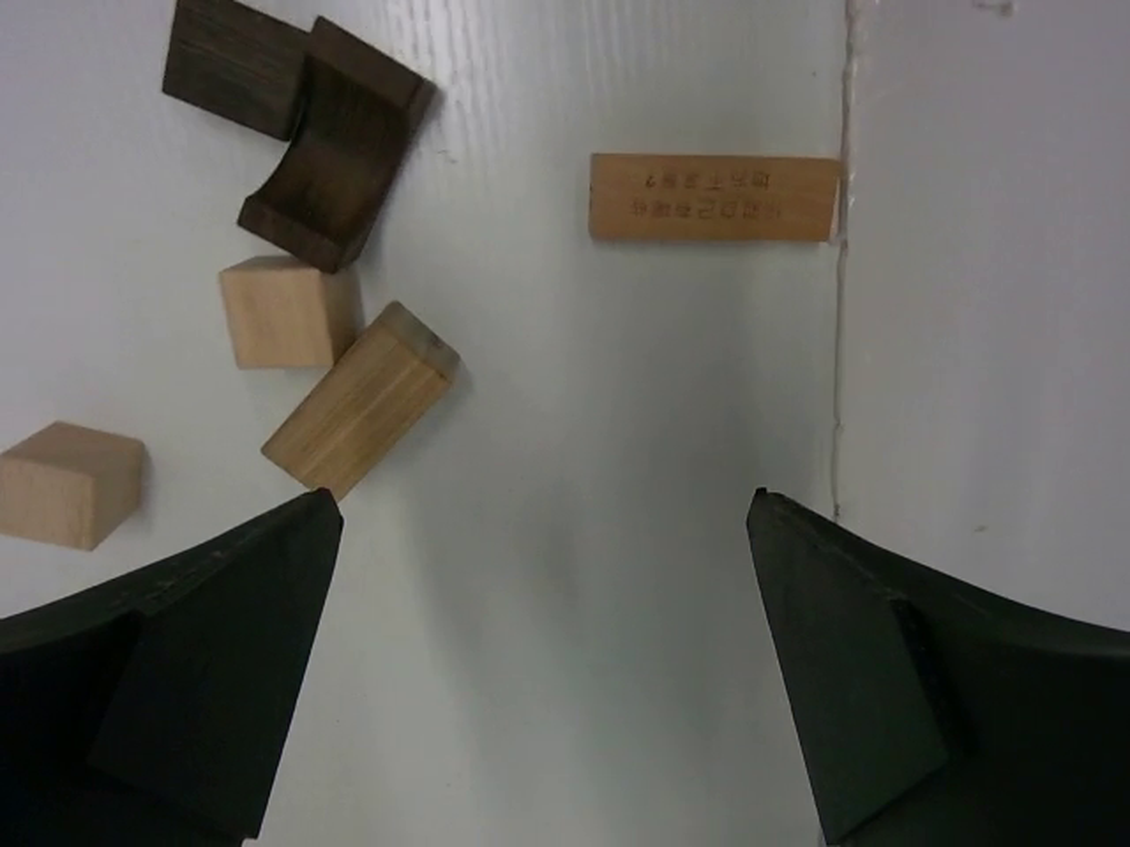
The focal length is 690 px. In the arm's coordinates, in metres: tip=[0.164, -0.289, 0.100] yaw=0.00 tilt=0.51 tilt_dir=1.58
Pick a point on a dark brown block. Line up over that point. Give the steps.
Dark brown block: pixel (233, 62)
Where the gripper would land: (552, 380)
Gap right in the image ≈ -0.081 m
Gap up in the image ≈ 0.096 m
Image right, in the arm's axes = (cos(yaw), sin(yaw)) = (cos(0.00), sin(0.00)) = (1.000, 0.000)
Image up, in the arm's axes = (-sin(yaw), cos(yaw)) = (0.000, 1.000)
Move = gap right * image right + gap up * image up = -0.081 * (1.000, 0.000) + 0.096 * (0.000, 1.000) = (-0.081, 0.096) m
New position = tip + move = (0.164, -0.289) + (-0.081, 0.096) = (0.083, -0.193) m
Length of the move = sqrt((-0.081)^2 + 0.096^2) = 0.126 m
Lined up already (within 0.02 m)? 0.126 >= 0.02, so no
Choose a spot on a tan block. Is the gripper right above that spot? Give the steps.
Tan block: pixel (398, 369)
Where the gripper would land: (552, 380)
Gap right in the image ≈ -0.044 m
Gap up in the image ≈ 0.013 m
Image right, in the arm's axes = (cos(yaw), sin(yaw)) = (cos(0.00), sin(0.00)) = (1.000, 0.000)
Image up, in the arm's axes = (-sin(yaw), cos(yaw)) = (0.000, 1.000)
Move = gap right * image right + gap up * image up = -0.044 * (1.000, 0.000) + 0.013 * (0.000, 1.000) = (-0.044, 0.013) m
New position = tip + move = (0.164, -0.289) + (-0.044, 0.013) = (0.120, -0.276) m
Length of the move = sqrt((-0.044)^2 + 0.013^2) = 0.046 m
Lined up (within 0.02 m)? 0.046 >= 0.02, so no
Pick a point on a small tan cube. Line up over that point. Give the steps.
Small tan cube: pixel (73, 477)
Where the gripper would land: (552, 380)
Gap right in the image ≈ -0.148 m
Gap up in the image ≈ -0.019 m
Image right, in the arm's axes = (cos(yaw), sin(yaw)) = (cos(0.00), sin(0.00)) = (1.000, 0.000)
Image up, in the arm's axes = (-sin(yaw), cos(yaw)) = (0.000, 1.000)
Move = gap right * image right + gap up * image up = -0.148 * (1.000, 0.000) + (-0.019) * (0.000, 1.000) = (-0.148, -0.019) m
New position = tip + move = (0.164, -0.289) + (-0.148, -0.019) = (0.016, -0.308) m
Length of the move = sqrt((-0.148)^2 + (-0.019)^2) = 0.149 m
Lined up already (within 0.02 m)? 0.149 >= 0.02, so no
